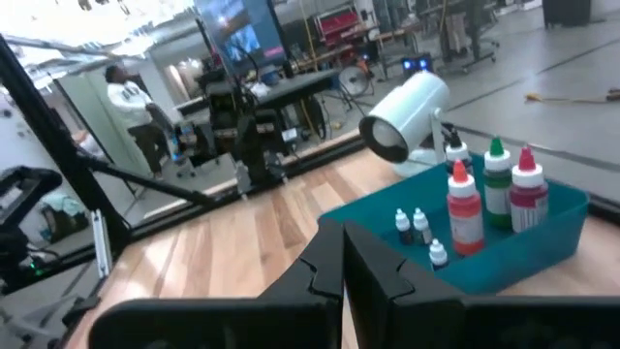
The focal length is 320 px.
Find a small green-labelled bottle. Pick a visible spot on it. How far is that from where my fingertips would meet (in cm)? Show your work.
Where the fingertips would meet: pixel (341, 229), depth ≈ 10.9 cm
Small green-labelled bottle: pixel (498, 174), depth ≈ 37.2 cm
Ahead = object depth - fingertip depth = 37.2 - 10.9 = 26.3 cm
Right of the fingertips ≈ 21.4 cm
Down from the fingertips ≈ -2.0 cm
Straight-line distance = √(ahead² + right² + down²) = √(26.3² + 21.4² + (-2.0)²) = 34.0 cm
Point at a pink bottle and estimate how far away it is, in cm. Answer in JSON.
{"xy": [530, 188], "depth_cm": 32.6}
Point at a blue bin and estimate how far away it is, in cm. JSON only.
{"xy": [517, 255], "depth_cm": 31.0}
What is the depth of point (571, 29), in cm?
406.7
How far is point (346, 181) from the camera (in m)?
0.69
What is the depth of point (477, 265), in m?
0.30
